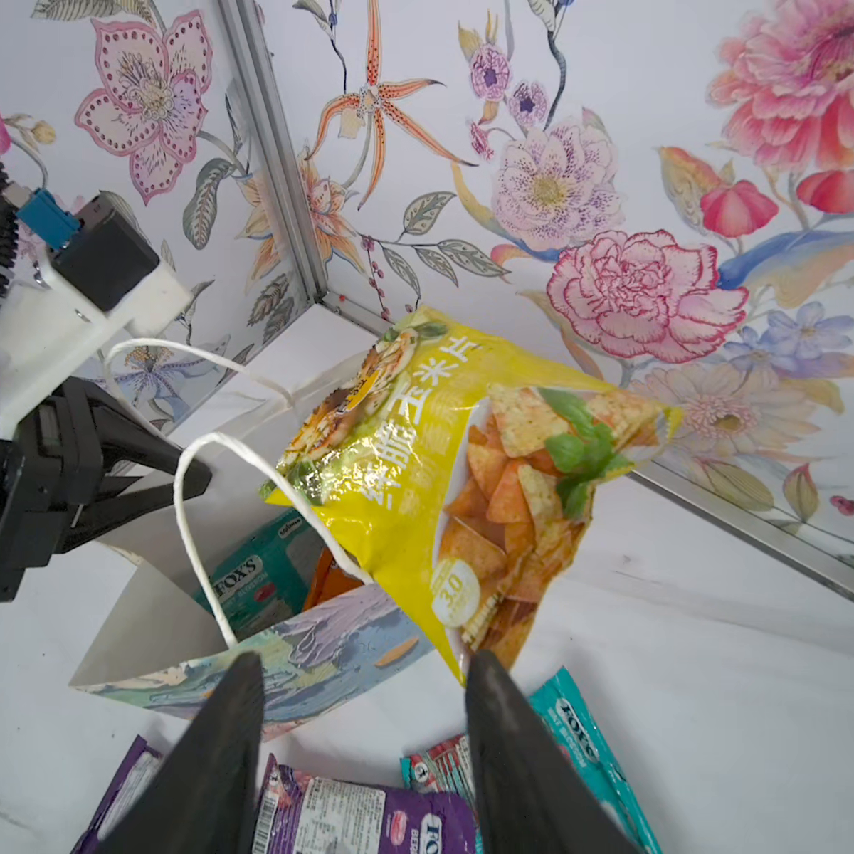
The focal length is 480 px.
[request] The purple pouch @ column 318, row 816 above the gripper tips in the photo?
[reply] No.
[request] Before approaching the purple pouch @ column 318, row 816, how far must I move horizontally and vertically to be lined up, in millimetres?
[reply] Left by 28 millimetres / down by 326 millimetres.
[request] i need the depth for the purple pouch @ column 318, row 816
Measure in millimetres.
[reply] 353 millimetres.
